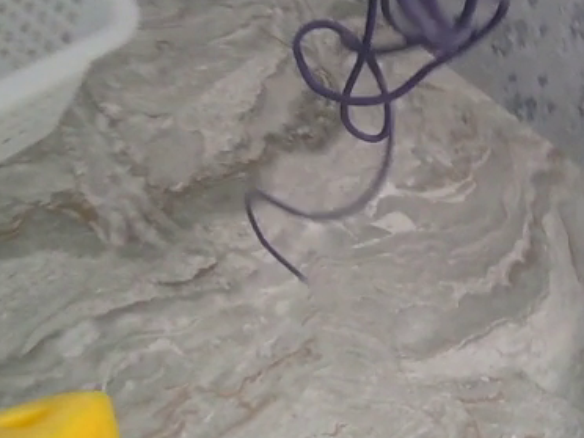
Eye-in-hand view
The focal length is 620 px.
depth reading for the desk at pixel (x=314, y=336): 38.4 centimetres
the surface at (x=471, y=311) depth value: 43.2 centimetres
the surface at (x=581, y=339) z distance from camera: 44.7 centimetres
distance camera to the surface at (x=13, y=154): 39.9 centimetres
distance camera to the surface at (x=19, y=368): 32.4 centimetres
